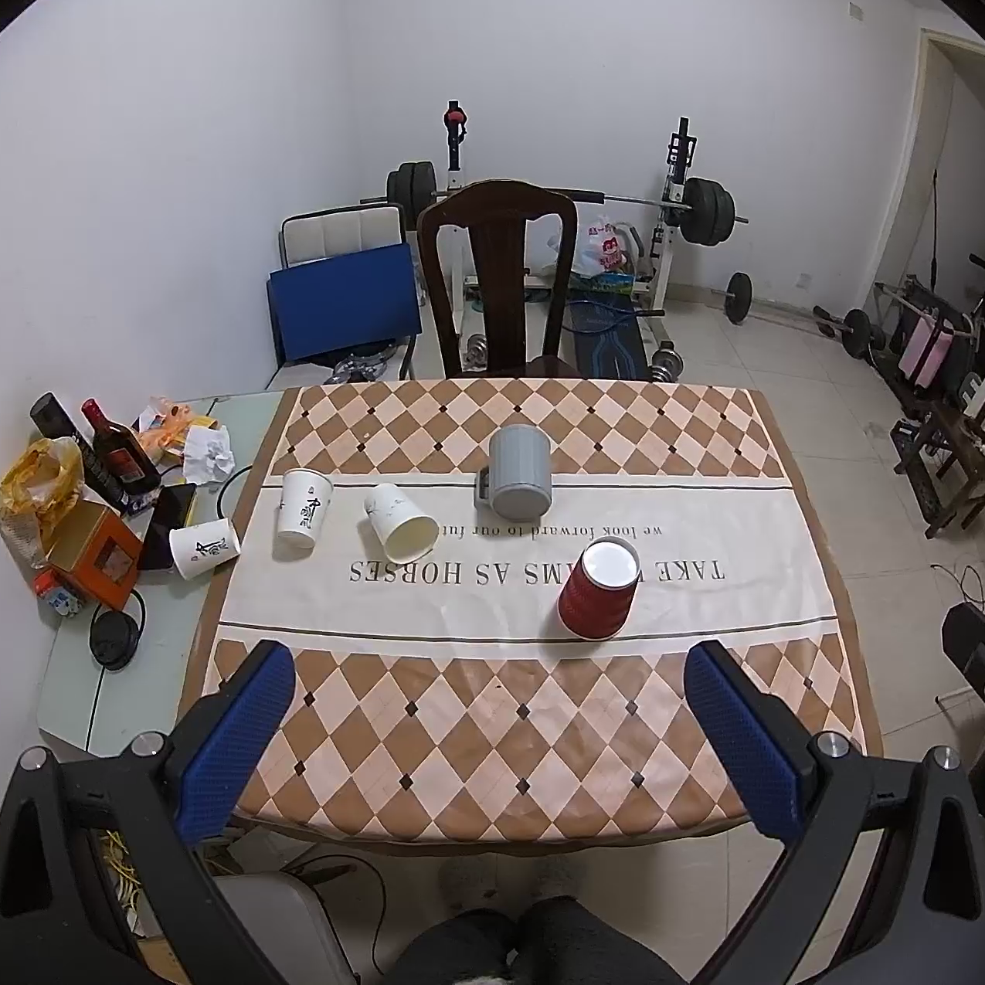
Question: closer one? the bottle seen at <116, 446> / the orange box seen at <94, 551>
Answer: the orange box

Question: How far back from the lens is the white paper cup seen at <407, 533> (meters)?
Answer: around 0.573 m

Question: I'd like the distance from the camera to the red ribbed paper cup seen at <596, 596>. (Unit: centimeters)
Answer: around 46.0 cm

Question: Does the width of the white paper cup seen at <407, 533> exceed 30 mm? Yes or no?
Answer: yes

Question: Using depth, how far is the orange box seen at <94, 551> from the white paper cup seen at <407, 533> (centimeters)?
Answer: around 44.9 cm

